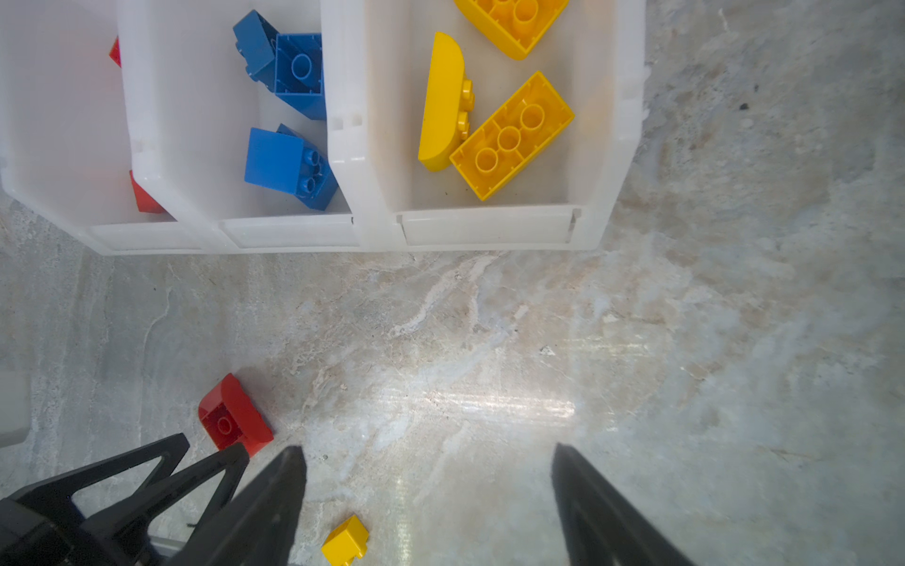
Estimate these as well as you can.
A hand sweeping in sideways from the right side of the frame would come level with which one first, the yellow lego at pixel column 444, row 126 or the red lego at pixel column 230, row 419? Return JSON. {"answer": "the yellow lego"}
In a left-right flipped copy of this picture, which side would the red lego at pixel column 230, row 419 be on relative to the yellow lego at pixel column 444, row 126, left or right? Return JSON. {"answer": "right"}
